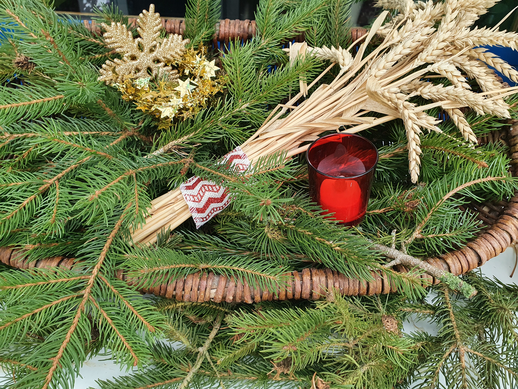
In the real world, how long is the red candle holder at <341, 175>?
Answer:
around 9.0 cm
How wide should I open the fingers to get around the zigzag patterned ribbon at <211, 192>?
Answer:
around 4.3 cm
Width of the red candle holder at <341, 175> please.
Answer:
around 6.3 cm
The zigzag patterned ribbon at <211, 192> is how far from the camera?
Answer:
around 51.1 cm
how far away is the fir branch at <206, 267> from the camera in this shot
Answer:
around 47.9 cm
